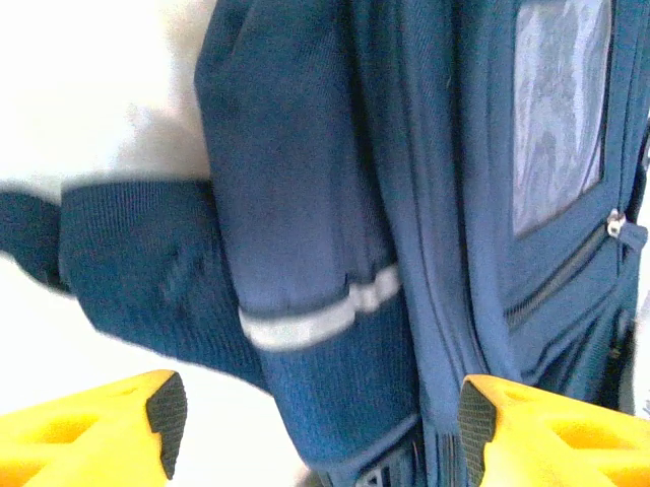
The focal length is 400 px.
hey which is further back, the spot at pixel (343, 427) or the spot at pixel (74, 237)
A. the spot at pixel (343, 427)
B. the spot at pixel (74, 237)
A

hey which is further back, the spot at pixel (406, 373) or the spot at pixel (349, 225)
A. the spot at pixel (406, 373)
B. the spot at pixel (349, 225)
A

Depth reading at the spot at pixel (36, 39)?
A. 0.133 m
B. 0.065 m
A

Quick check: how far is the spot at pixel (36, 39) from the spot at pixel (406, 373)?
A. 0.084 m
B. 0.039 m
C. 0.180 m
C

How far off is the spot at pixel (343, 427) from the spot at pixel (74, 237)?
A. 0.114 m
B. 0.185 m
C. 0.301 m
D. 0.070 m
A

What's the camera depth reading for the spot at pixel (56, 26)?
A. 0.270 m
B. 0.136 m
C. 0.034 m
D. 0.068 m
B

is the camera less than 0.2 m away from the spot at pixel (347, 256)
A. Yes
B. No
A

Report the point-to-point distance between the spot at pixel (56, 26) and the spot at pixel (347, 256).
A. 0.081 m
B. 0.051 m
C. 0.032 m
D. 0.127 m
D

